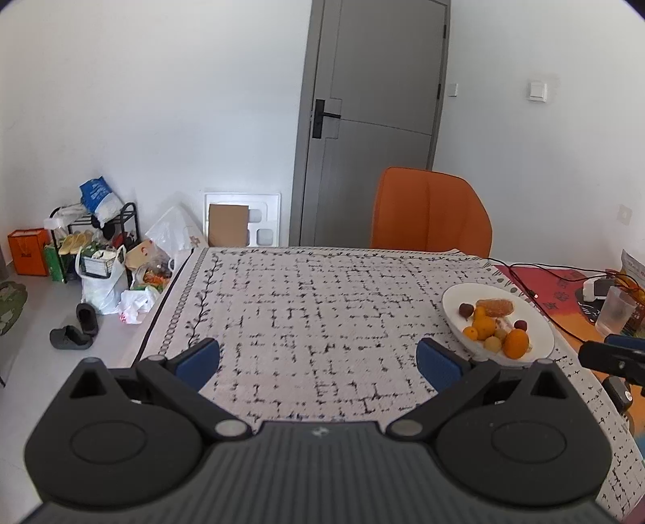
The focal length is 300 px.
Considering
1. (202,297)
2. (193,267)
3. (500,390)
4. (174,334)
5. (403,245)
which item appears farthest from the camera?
(403,245)

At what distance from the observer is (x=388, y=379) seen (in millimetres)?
335

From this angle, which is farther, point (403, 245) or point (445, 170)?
point (445, 170)

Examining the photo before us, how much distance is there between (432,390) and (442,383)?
25.6 cm

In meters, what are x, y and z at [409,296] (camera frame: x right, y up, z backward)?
(0.154, -0.047, -0.498)

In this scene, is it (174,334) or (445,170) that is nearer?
(174,334)

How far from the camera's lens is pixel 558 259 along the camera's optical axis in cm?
88.4

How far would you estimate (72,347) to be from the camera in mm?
1101

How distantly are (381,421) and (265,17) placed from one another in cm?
190.1

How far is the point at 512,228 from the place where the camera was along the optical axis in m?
1.15

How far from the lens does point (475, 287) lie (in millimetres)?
486

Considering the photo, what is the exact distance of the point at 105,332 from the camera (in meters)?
1.28

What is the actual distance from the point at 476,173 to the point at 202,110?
1565 mm

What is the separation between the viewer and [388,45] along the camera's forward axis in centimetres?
141.0

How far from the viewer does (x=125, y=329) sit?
4.366 feet

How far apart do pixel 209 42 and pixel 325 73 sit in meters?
0.72

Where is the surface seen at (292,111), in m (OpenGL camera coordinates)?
(-0.156, 0.905, -1.556)

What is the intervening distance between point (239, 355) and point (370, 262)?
35.1 cm

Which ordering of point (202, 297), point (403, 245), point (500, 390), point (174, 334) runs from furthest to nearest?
point (403, 245)
point (202, 297)
point (174, 334)
point (500, 390)

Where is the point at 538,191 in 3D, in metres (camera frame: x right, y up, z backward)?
(0.904, 0.320, -0.967)

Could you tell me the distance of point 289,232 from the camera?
6.197 ft

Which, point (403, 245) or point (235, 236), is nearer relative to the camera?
point (403, 245)

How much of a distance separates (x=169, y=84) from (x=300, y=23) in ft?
2.76
